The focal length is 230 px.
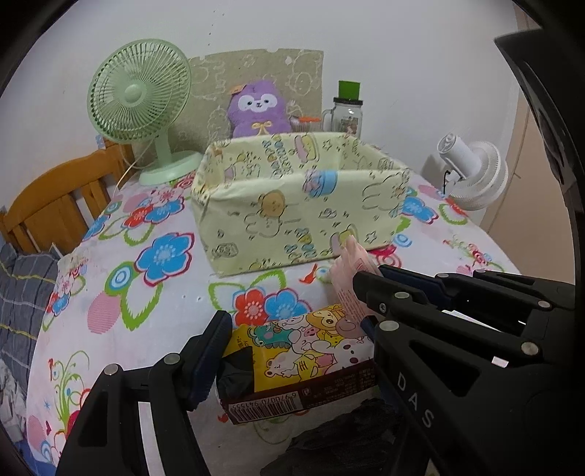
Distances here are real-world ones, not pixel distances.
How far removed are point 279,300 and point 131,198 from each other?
1.317ft

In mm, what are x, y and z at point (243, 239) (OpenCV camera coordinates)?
(-44, -14, 188)

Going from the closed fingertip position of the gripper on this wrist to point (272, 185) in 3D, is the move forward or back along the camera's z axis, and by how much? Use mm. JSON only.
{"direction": "forward", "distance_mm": 29}

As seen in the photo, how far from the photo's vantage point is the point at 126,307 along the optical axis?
18.8cm

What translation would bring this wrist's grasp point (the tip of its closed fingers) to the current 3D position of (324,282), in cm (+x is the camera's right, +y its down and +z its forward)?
(2.9, -0.9, 8.7)

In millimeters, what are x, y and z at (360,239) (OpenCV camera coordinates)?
(68, -17, 227)

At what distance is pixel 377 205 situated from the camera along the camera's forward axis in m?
0.201

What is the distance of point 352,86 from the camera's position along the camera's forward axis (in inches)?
15.76

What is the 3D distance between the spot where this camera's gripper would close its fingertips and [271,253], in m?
0.089

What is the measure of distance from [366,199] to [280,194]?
0.080 metres

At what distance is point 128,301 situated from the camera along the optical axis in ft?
0.635

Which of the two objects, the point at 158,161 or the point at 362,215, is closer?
the point at 362,215

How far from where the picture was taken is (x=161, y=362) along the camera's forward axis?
0.219 ft

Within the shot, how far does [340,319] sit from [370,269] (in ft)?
0.146

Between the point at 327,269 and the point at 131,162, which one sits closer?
the point at 327,269

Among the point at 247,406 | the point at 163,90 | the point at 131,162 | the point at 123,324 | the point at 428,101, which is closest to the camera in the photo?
the point at 247,406

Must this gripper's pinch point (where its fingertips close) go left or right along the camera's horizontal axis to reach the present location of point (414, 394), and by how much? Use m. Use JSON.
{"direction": "right", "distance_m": 0.032}

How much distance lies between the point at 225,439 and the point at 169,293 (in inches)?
5.98

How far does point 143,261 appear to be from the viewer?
23.8 centimetres

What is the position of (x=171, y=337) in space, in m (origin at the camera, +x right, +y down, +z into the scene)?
(-0.110, 0.073, 0.170)

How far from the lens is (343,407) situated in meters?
0.132

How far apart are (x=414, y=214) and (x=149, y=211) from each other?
43.9cm

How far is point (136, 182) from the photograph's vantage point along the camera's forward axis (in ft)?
1.435

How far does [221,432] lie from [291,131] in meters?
0.576

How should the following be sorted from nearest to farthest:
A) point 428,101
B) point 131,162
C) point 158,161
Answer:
point 158,161 < point 131,162 < point 428,101

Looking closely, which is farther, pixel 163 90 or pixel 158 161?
pixel 158 161

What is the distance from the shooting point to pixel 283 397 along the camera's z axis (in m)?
0.077
